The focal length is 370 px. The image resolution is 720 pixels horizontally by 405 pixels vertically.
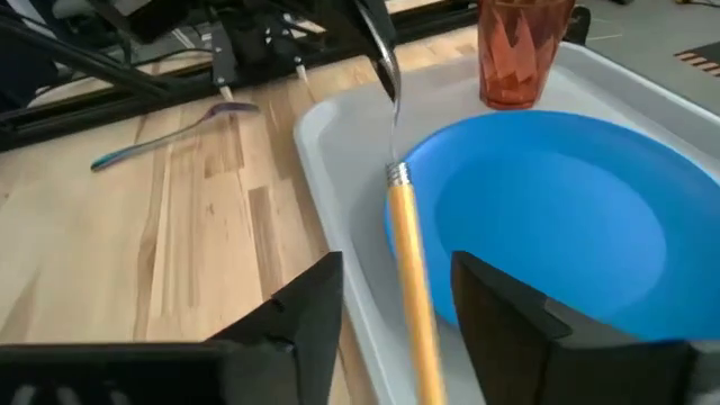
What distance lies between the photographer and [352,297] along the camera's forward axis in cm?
24.9

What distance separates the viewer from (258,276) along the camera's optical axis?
0.288 meters

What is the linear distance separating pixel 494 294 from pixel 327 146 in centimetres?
32.6

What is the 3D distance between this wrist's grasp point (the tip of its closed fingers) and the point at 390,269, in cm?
17.2

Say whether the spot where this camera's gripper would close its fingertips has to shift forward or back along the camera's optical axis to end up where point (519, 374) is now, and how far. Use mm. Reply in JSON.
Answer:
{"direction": "back", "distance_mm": 41}

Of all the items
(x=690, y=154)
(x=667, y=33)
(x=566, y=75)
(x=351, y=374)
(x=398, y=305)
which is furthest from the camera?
(x=667, y=33)

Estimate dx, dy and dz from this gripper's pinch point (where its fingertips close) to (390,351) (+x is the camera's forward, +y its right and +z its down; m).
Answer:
(0.124, 0.005, 0.077)

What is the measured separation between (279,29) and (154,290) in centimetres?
39.4

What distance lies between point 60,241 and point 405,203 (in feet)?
1.224

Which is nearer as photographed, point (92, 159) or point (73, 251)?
point (73, 251)

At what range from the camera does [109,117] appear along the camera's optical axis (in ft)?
1.570

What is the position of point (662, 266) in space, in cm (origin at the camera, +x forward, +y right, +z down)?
(24.7, 20.2, 4.3)

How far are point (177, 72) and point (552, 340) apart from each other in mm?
587

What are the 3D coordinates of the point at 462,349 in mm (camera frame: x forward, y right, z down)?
(231, 61, 93)

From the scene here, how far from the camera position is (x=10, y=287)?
312mm

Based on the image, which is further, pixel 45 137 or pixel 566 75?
pixel 45 137

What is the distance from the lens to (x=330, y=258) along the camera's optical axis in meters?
0.098

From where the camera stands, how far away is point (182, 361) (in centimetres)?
3.4

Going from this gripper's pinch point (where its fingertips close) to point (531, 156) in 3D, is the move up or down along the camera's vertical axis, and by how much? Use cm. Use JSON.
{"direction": "up", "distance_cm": 6.0}

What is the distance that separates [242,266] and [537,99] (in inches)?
13.18

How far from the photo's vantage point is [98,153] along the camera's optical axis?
437 mm

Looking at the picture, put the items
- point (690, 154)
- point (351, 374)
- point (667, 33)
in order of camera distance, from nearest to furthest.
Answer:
point (351, 374), point (690, 154), point (667, 33)

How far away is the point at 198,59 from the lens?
1.886ft

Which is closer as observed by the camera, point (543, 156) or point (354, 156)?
point (543, 156)

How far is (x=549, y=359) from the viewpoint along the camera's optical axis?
0.192ft

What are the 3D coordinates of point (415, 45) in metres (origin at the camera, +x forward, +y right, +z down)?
(0.525, 0.071, -0.228)

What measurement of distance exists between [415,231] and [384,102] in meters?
0.314
